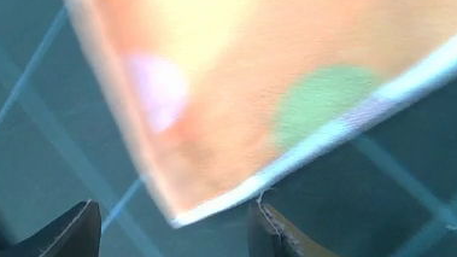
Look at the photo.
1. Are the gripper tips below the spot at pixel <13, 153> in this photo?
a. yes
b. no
a
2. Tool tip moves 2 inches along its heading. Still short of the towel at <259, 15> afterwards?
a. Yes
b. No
a
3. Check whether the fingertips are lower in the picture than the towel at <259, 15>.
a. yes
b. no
a
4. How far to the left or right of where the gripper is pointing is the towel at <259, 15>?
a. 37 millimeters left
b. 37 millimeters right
b
